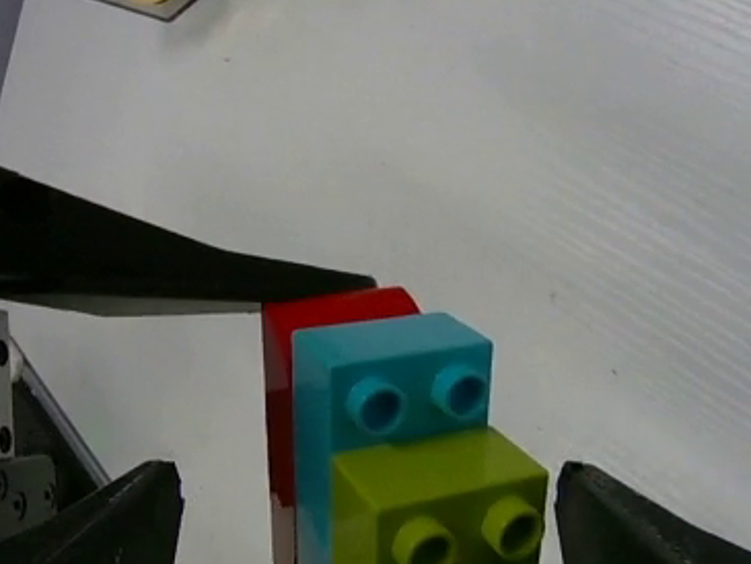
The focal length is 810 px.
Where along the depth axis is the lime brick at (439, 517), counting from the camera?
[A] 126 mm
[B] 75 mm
A
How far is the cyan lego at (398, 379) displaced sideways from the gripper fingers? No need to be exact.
right: 5 mm
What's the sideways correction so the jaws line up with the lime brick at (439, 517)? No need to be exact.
right: 12 mm
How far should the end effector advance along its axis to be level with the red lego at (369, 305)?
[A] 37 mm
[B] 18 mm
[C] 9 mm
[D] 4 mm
A
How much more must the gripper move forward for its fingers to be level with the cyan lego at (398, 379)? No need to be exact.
6 mm
